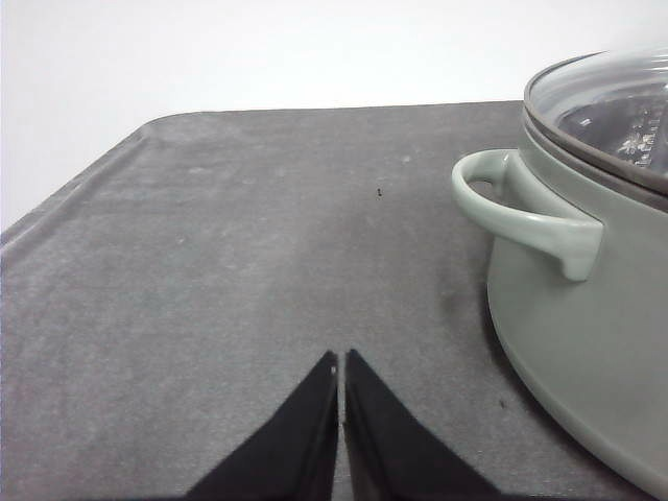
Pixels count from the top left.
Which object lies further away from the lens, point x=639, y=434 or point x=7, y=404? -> point x=7, y=404
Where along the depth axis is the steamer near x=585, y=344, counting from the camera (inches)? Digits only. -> 7.4
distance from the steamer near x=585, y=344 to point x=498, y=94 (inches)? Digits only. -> 23.5
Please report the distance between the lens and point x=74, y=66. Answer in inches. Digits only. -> 27.8
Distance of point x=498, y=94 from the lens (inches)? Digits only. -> 27.8
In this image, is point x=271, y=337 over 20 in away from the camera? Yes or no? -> No.
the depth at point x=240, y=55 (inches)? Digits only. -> 27.2
